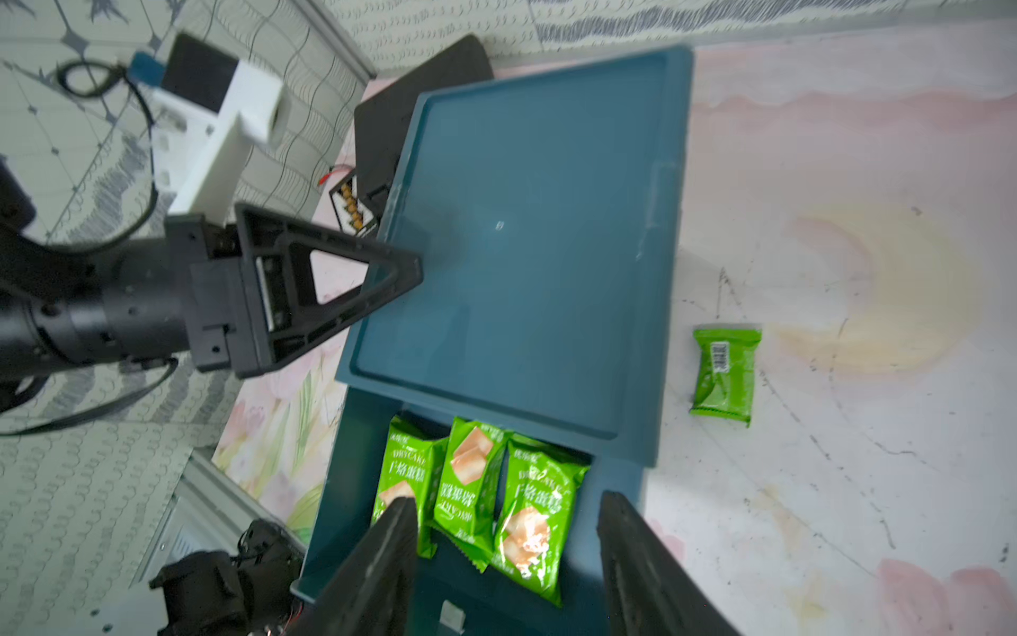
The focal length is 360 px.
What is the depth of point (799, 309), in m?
0.326
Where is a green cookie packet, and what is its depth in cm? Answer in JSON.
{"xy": [725, 387], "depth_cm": 31.5}
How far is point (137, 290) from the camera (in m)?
0.164
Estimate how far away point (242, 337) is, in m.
0.149
